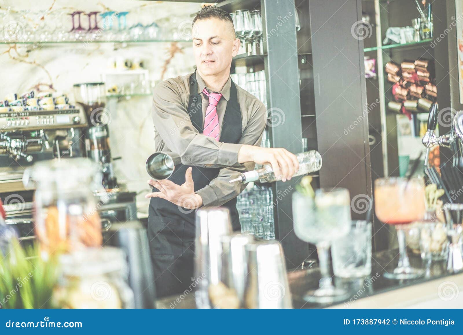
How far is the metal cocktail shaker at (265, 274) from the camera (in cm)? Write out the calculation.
Edge pixels: (268, 240), (268, 308)
Actual size ≈ 10.5 cm
Size in the image = 308 - 240 = 68 px
Focal length ≈ 500 px
Depth = focal length · actual size / size in the image = 500 · 10.5 / 68 = 77.2 cm
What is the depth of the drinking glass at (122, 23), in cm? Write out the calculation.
Edge pixels: (125, 11), (122, 39)
Actual size ≈ 20.6 cm
Size in the image = √((125 - 122)² + (39 - 11)²) = 28 px
Depth = focal length · actual size / size in the image = 500 · 20.6 / 28 = 367.9 cm
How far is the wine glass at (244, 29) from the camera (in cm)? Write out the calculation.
Edge pixels: (237, 10), (245, 52)
Actual size ≈ 25.6 cm
Size in the image = √((245 - 237)² + (52 - 10)²) = 43 px
Depth = focal length · actual size / size in the image = 500 · 25.6 / 43 = 297.7 cm
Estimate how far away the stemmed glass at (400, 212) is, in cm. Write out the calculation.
Edge pixels: (398, 176), (398, 279)
Actual size ≈ 26.4 cm
Size in the image = 279 - 176 = 103 px
Depth = focal length · actual size / size in the image = 500 · 26.4 / 103 = 128.2 cm
